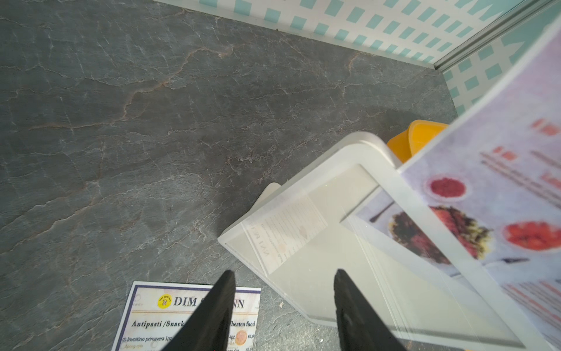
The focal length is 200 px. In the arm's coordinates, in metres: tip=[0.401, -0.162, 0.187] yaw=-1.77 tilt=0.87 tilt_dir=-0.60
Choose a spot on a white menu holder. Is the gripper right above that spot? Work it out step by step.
White menu holder: pixel (291, 239)
Where the gripper would land: (225, 256)
Error right in the picture ≈ 0.033 m
Error up in the picture ≈ 0.019 m
Picture right, in the arm's axes = (cos(yaw), sin(yaw)) = (cos(-1.77), sin(-1.77)) = (-0.198, -0.980)
Picture up, in the arm's axes = (-sin(yaw), cos(yaw)) = (0.980, -0.198)
Move = error right × picture right + error up × picture up = 0.033 × (-0.198, -0.980) + 0.019 × (0.980, -0.198) = (0.012, -0.036) m
New position = tip + move = (0.401, -0.162) + (0.012, -0.036) = (0.413, -0.198) m
Distance to move = √(0.012² + (-0.036)²) = 0.038 m
Lined up (within 0.02 m)? 0.038 ≥ 0.02, so no
